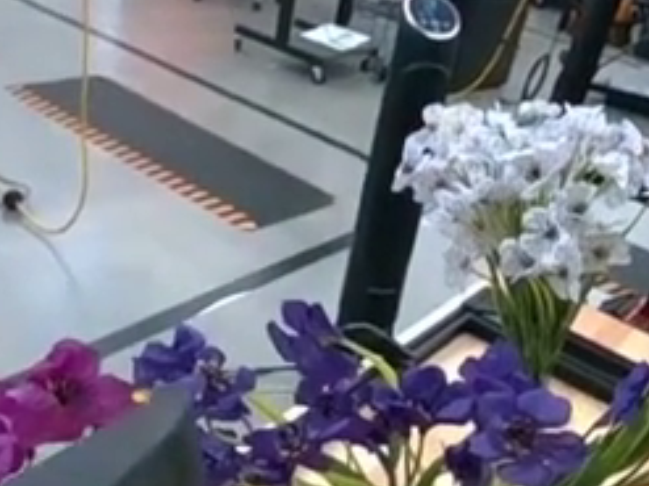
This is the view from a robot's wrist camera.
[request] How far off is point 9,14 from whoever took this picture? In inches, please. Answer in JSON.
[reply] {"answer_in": 179.4}
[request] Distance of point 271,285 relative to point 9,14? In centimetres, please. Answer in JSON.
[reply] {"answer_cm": 277.6}
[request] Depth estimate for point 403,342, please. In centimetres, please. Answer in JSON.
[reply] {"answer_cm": 85.7}
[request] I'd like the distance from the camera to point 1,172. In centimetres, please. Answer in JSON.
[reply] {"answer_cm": 301.7}
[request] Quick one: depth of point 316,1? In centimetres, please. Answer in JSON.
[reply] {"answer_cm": 509.1}
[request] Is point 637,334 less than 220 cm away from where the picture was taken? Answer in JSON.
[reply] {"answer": true}
